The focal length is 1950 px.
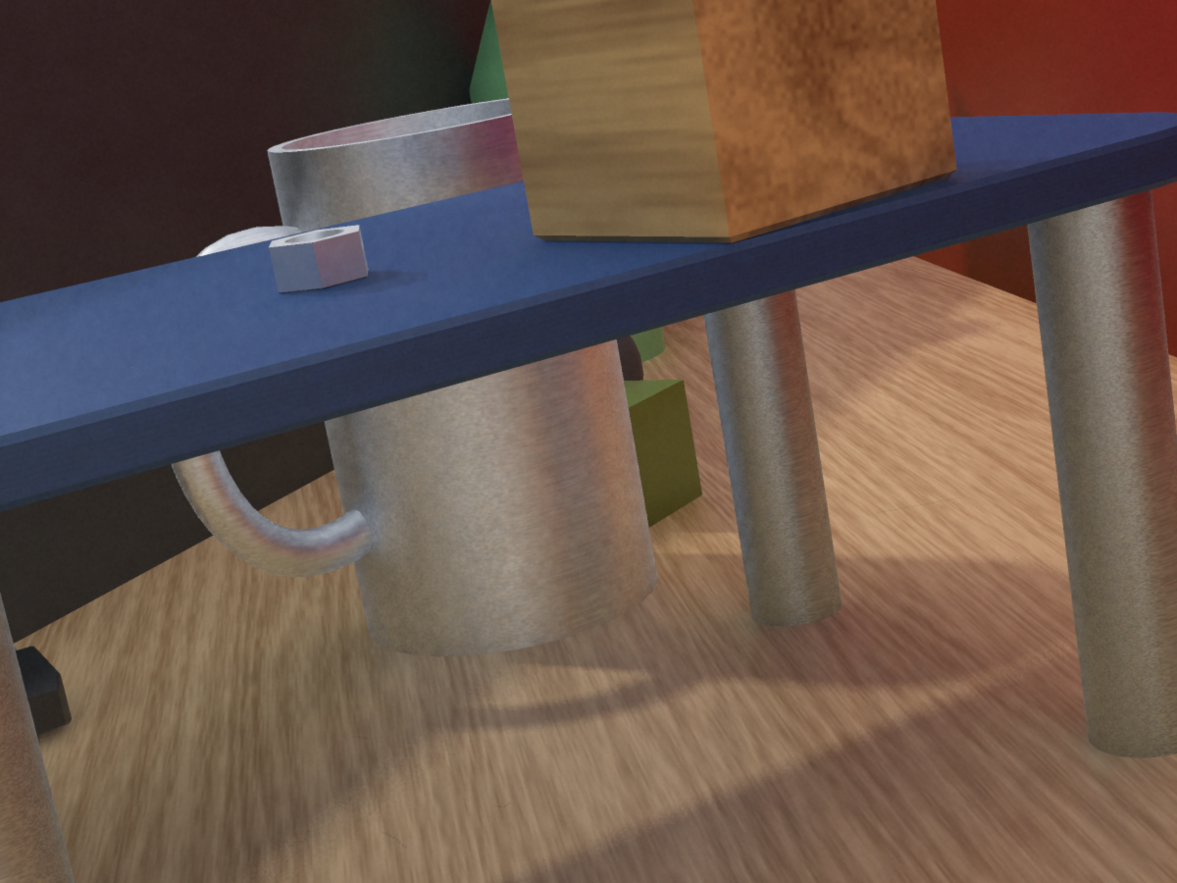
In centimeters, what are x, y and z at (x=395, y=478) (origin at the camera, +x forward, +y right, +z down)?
(40.0, -4.0, 0.8)

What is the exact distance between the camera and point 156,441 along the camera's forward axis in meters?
0.216

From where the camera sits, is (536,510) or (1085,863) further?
(536,510)

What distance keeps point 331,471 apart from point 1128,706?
328mm

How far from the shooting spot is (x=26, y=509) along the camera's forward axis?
1.561ft

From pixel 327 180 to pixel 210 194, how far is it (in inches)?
6.52

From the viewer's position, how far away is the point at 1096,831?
28.5 centimetres

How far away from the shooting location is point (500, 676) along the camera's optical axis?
0.390 metres

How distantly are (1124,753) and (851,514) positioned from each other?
0.503 feet

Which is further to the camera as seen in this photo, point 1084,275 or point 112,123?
point 112,123

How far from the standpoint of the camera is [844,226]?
0.257 m

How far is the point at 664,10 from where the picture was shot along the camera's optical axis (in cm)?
24.6

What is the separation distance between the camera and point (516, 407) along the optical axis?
0.394 metres

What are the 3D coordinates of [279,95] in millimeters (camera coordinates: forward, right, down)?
(572, -91, -101)

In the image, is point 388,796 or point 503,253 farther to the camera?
point 388,796

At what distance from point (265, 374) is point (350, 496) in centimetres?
19.3

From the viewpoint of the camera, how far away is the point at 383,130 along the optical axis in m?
0.438

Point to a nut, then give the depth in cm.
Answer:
[319, 259], 27.2 cm
